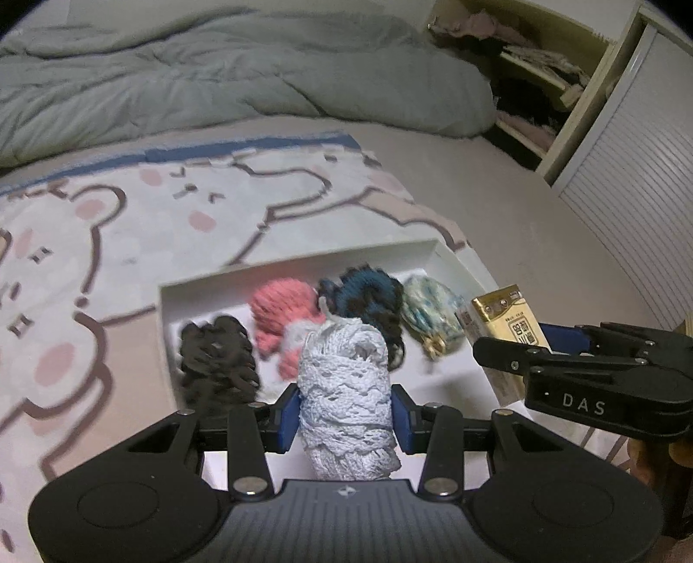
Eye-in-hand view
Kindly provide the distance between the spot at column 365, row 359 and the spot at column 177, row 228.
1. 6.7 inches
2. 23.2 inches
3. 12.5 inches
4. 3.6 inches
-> 3
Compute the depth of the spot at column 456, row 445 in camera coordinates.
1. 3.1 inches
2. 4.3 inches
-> 1
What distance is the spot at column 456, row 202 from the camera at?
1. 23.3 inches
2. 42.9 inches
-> 1
